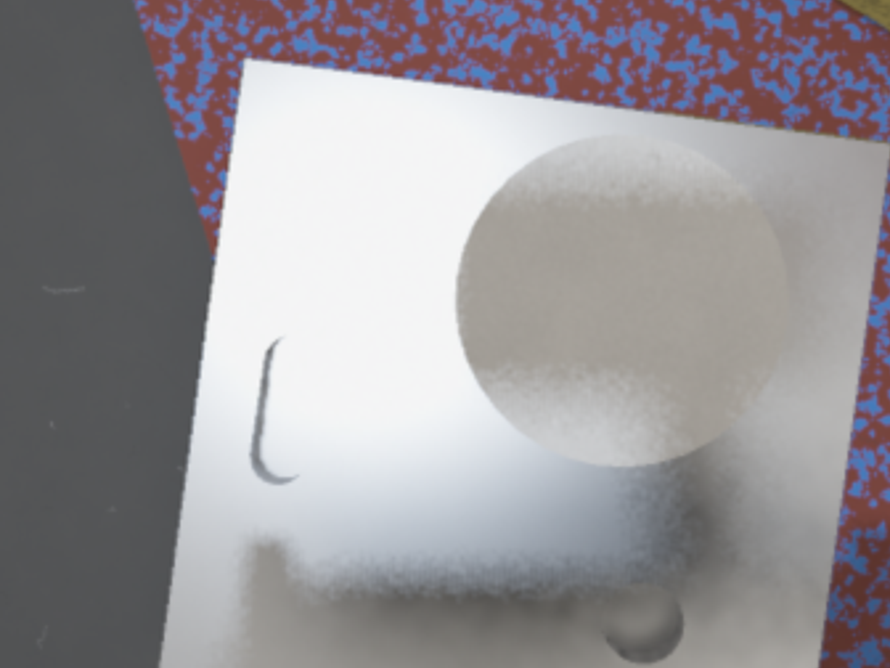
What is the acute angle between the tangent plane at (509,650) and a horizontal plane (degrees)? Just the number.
0

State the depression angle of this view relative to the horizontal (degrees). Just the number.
86

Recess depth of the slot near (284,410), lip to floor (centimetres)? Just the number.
0.6

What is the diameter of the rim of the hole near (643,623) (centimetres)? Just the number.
1.3

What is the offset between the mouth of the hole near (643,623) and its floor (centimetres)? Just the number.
0.5

